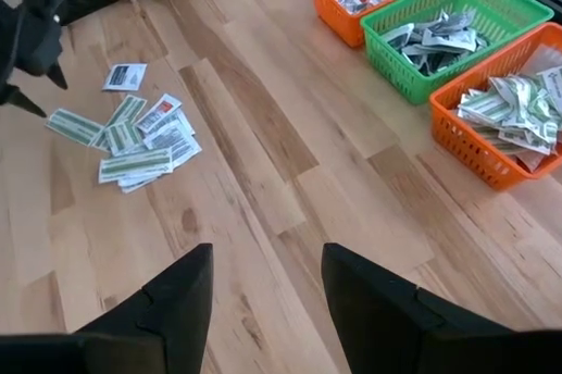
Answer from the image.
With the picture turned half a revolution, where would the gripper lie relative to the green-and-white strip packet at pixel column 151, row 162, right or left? left
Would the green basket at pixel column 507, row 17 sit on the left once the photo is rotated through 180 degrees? yes
